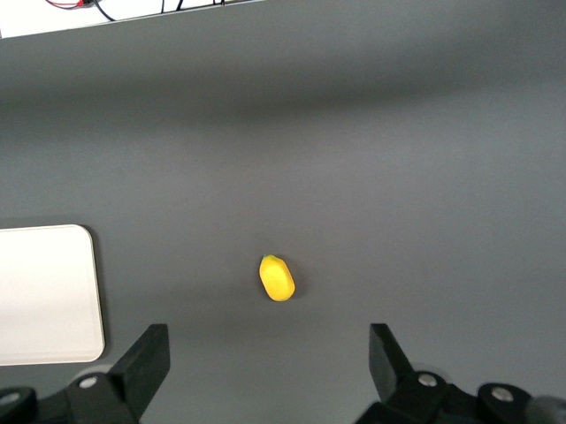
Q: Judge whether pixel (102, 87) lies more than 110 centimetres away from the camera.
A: nope
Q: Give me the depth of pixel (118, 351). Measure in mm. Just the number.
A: 663
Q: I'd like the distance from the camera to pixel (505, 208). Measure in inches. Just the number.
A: 22.2
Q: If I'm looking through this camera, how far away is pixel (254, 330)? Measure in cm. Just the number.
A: 60.9
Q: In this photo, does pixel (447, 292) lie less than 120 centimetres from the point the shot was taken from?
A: yep
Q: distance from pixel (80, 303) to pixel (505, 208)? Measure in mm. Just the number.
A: 737
